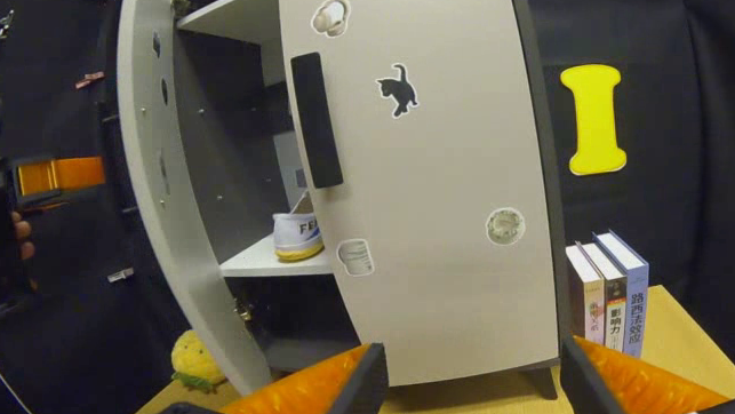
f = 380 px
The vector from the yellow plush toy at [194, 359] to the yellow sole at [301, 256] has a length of 46.6 cm.
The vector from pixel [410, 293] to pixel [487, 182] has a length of 17.5 cm.
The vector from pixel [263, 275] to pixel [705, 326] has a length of 120.6 cm.
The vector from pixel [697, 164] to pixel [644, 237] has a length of 28.3 cm.
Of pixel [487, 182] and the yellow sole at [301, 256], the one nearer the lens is pixel [487, 182].
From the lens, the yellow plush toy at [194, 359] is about 68.1 cm away.
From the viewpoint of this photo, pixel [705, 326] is 69.2 cm away.
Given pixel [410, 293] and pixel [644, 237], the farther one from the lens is pixel [644, 237].
